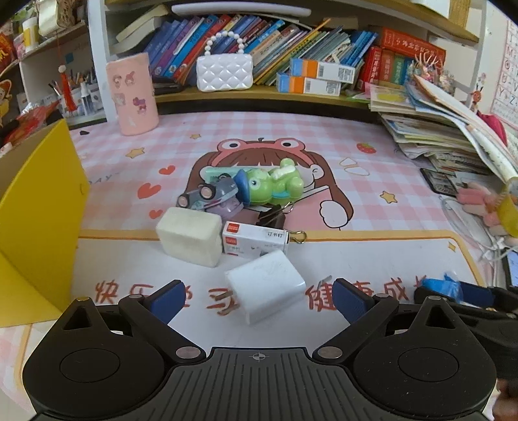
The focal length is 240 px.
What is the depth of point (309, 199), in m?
0.280
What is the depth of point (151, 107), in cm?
39.6
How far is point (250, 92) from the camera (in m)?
0.467
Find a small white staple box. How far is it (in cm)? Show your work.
Position in the image: (255, 239)
Edges: (221, 237), (287, 247)
Span in the image = √((287 - 221)² + (247 - 237)²) = 67 px
Actual span ≈ 5.5 cm
Distance = focal length × actual span / span in the image = 240 × 5.5 / 67 = 19.7 cm
